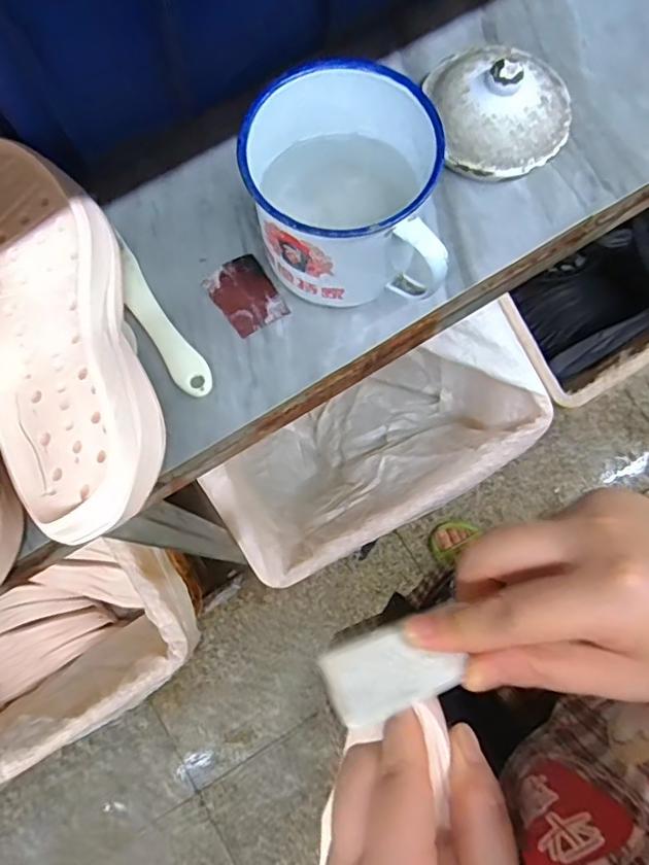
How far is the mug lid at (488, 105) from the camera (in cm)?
40.0
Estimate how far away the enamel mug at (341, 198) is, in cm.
35.6
